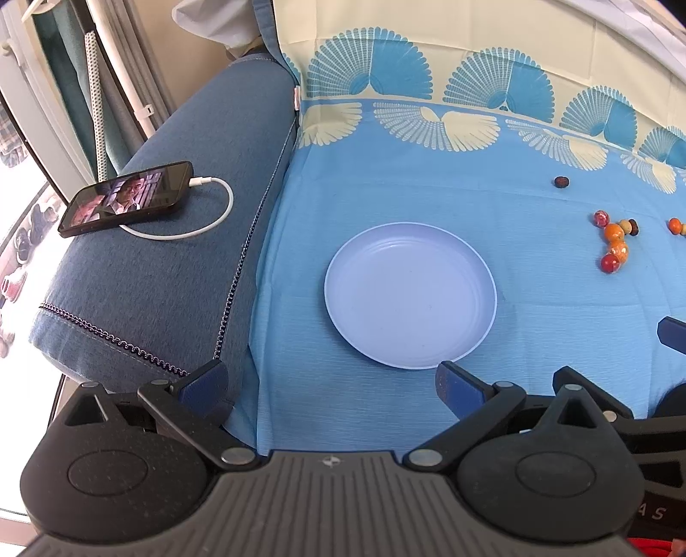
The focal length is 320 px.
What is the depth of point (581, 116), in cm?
50.6
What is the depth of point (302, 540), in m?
0.039
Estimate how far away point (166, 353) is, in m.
0.239
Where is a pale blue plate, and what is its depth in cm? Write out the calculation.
Location: (410, 296)
Edges: (324, 280), (496, 311)
Size in the image = √((496 - 324)² + (311 - 280)²) = 175 px
Actual size ≈ 20.1 cm
Depth = focal length × actual size / size in the image = 320 × 20.1 / 175 = 36.8 cm
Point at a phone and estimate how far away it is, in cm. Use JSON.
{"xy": [127, 198], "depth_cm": 26.8}
